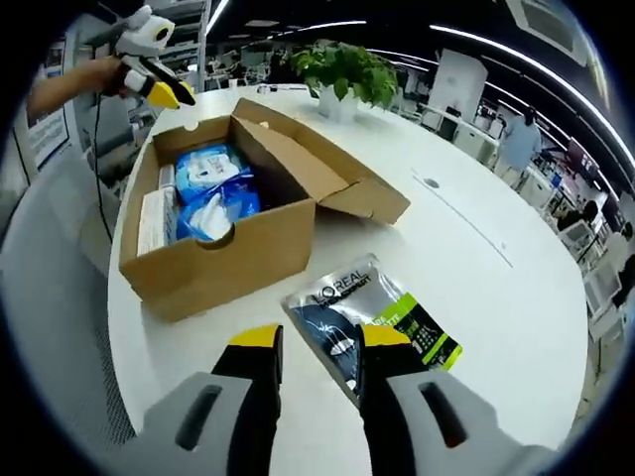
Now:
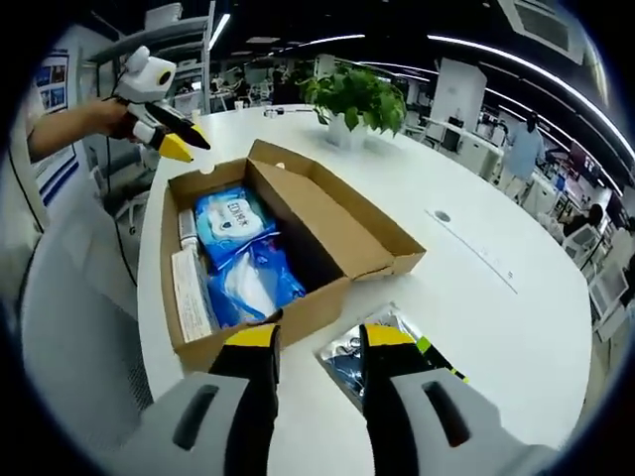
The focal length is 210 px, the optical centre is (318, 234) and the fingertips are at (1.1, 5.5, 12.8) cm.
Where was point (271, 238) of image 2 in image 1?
[245, 182]
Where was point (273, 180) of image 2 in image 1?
[253, 131]
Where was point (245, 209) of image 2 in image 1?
[224, 161]
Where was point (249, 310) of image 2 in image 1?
[208, 240]
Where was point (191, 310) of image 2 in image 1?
[151, 238]
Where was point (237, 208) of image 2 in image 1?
[216, 161]
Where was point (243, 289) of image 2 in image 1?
[208, 225]
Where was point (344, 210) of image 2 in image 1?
[330, 169]
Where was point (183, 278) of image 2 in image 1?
[150, 213]
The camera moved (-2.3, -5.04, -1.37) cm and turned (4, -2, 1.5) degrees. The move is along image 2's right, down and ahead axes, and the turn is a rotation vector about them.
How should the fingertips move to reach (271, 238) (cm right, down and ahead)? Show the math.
Same point in image 1: (245, 182)
Lens distortion: too large to triangulate
Depth by eye: about 25.8 cm
Right of the camera = (x - centre x) * depth / focal length = (271 - 318) * 25.8 / 210 = -5.8 cm
Down from the camera = (y - centre y) * depth / focal length = (238 - 234) * 25.8 / 210 = 0.5 cm
Offset = (right, down, depth) - fingertips = (-5.8, 0.5, 25.8) - (1.1, 5.5, 12.8) = (-6.9, -5.0, 13.0) cm
Would the fingertips close on that exact spot? no
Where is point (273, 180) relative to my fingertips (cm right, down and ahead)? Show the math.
Same point in image 1: (253, 131)
Lens distortion: too large to triangulate
Depth by eye: about 29.6 cm
Right of the camera: about -6.7 cm
Down from the camera: about -7.9 cm
Offset = (right, down, depth) - fingertips = (-6.7, -7.9, 29.6) - (1.1, 5.5, 12.8) = (-7.8, -13.4, 16.8) cm
Would the fingertips close on that exact spot? no
